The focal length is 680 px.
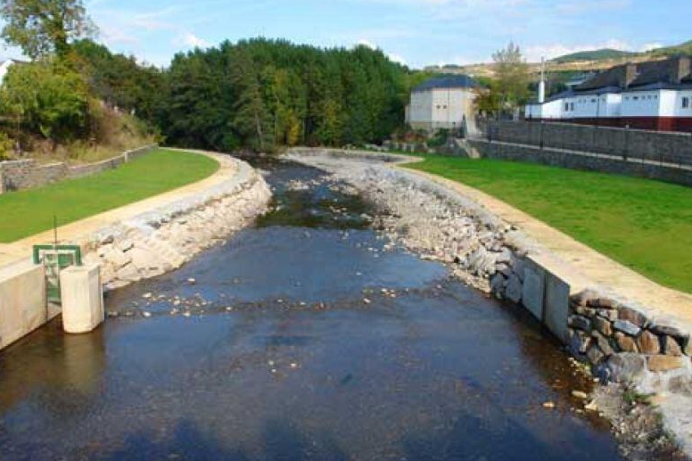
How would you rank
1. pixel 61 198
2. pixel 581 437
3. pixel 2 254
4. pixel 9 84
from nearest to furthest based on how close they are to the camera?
pixel 581 437 < pixel 2 254 < pixel 61 198 < pixel 9 84

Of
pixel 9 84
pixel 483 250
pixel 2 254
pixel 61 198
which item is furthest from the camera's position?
pixel 9 84

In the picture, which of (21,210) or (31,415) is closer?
(31,415)

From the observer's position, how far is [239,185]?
36.8 m

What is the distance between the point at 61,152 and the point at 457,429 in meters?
32.6

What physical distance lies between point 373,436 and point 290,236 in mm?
17430

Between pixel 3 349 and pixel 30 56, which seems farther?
pixel 30 56

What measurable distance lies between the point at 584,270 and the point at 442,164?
37.1 metres

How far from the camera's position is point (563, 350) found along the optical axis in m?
13.7

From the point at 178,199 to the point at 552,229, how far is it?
50.3 feet

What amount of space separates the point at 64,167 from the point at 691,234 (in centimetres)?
2763

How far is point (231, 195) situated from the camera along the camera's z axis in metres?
33.5

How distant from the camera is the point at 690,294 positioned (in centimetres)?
1313

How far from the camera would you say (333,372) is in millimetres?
12635

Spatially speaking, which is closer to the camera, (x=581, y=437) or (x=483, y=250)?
(x=581, y=437)

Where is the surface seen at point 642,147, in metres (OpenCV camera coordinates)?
(17.98, -5.04, 40.13)

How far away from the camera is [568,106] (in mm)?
61719

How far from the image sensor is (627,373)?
37.8 ft

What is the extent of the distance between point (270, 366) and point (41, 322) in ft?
19.4

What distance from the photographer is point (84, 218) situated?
897 inches

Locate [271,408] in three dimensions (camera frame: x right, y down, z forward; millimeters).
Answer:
(-1206, 2913, 11148)

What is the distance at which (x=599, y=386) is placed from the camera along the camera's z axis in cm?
1179

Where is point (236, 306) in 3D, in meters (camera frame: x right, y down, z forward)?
(-2.68, 1.88, 16.96)
